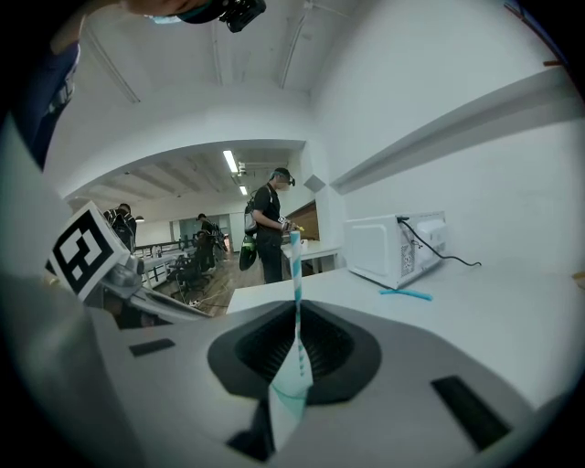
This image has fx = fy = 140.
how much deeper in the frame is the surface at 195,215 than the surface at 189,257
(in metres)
1.66 m
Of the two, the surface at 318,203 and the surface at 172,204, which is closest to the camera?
the surface at 318,203
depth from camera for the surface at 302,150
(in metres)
1.78 m
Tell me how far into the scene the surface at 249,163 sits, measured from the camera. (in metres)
3.26 m
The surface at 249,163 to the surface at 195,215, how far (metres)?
3.15 m
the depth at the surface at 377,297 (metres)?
0.38 m
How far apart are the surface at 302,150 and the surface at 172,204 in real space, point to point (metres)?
5.59 m
